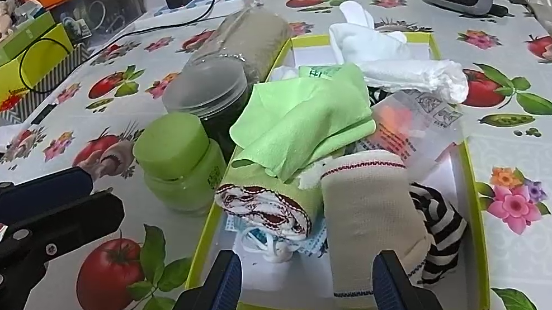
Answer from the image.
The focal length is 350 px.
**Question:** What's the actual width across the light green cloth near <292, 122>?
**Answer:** 79 millimeters wide.

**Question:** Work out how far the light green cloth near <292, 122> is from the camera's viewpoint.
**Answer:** 162 millimeters.

